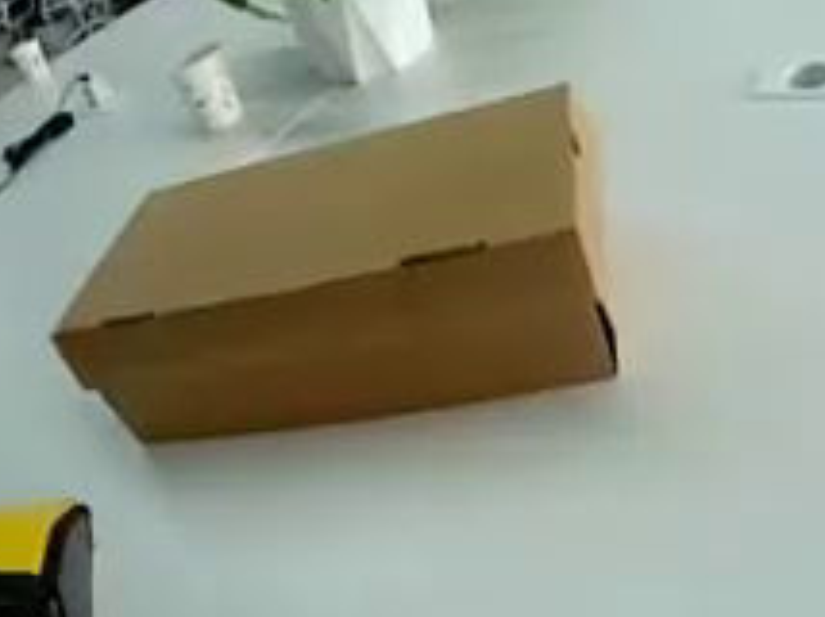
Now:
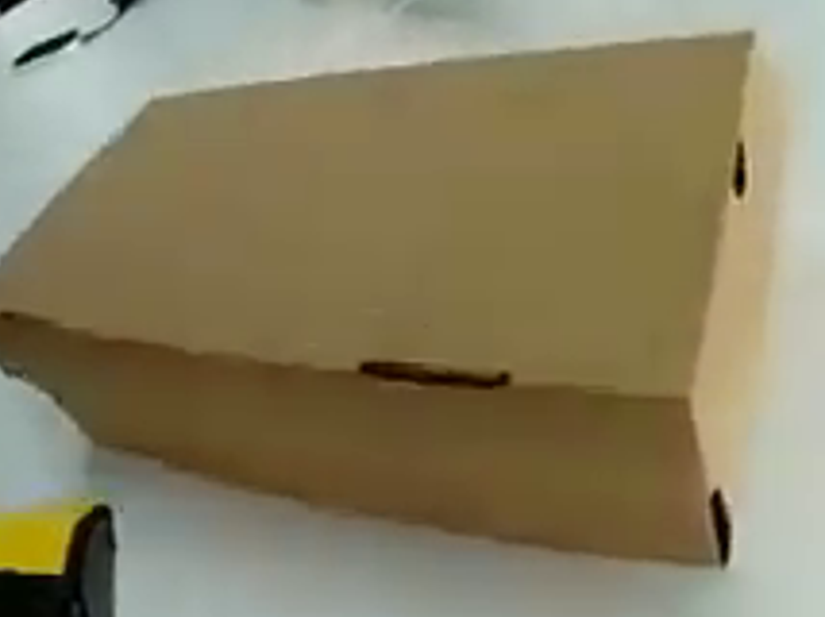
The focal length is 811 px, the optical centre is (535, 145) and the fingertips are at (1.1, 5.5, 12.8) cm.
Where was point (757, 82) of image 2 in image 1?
[576, 107]
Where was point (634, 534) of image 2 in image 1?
[546, 354]
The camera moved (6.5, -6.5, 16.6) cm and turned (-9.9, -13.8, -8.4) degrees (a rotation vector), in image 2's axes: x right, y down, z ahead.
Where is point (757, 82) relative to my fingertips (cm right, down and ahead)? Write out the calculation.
Same point in image 1: (576, 107)
Lens distortion: small
With the camera's turn undone = (576, 107) rotated by (9.9, 13.8, 8.4) degrees = (798, -19)
Disparity in y = -19 - 82 = -101 px
Pixels from centre = -19 - 145 = -164 px
Depth = (focal length × move down - pixels from centre × move ahead) / disparity = (811 × (-6.5) - (-164) × 16.6) / (-101) = (-5271.5 - (-2722.4)) / (-101) = -2549.1 / (-101) = 25.2 cm
Right of the camera ≈ 7.1 cm
Down from the camera ≈ -2.0 cm
From the fingertips = (right, down, depth) - fingertips = (7.1, -2.0, 25.2) - (1.1, 5.5, 12.8) = (6.0, -7.5, 12.4) cm
Between the fingers? no
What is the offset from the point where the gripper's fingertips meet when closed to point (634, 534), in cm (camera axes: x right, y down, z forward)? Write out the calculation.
Same point in image 1: (546, 354)
Lens distortion: too large to triangulate
Depth ≈ 20.6 cm
Right of the camera ≈ 2.7 cm
Down from the camera ≈ 10.8 cm
From the fingertips = (right, down, depth) - fingertips = (2.7, 10.8, 20.6) - (1.1, 5.5, 12.8) = (1.6, 5.3, 7.8) cm
Between the fingers? no
